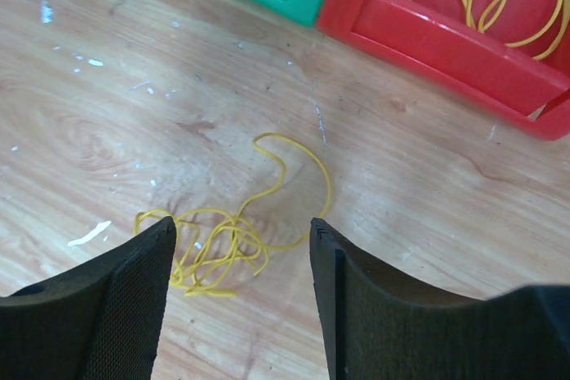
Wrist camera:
the green plastic bin located at (295, 2) offset left or right ... 23 millimetres right
the green plastic bin located at (295, 2) camera depth ... 156 millimetres
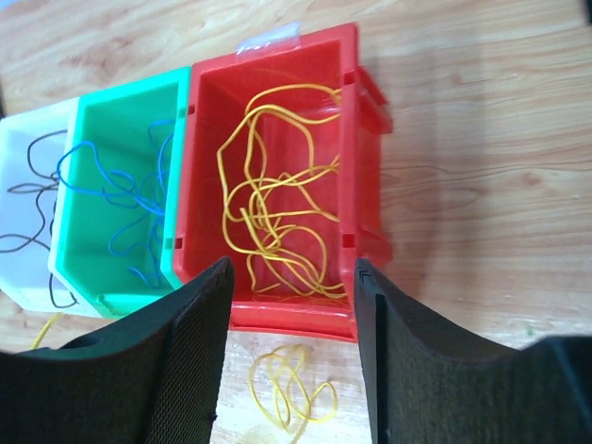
the green plastic bin located at (119, 109) offset left or right ... 149 millimetres left
the green plastic bin located at (119, 109) camera depth ... 324 millimetres
